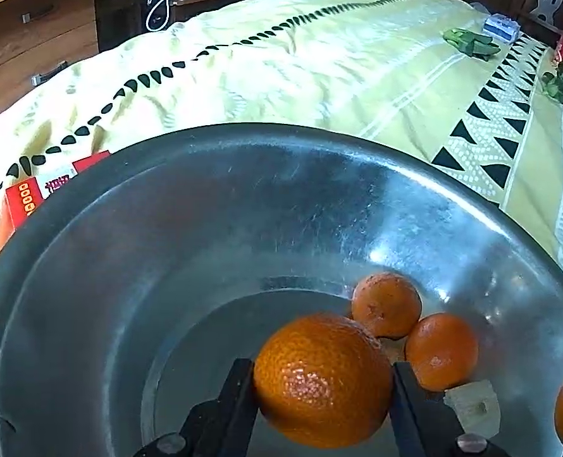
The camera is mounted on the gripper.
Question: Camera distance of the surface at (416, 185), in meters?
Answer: roughly 0.222 meters

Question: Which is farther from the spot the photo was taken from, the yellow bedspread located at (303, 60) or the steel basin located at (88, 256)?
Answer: the yellow bedspread

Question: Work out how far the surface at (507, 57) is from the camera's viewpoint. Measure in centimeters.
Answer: roughly 68.2 centimeters

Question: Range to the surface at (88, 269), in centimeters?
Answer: roughly 14.7 centimeters

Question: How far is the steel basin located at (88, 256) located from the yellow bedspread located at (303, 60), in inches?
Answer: roughly 16.0 inches

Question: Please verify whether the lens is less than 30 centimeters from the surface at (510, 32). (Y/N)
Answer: N

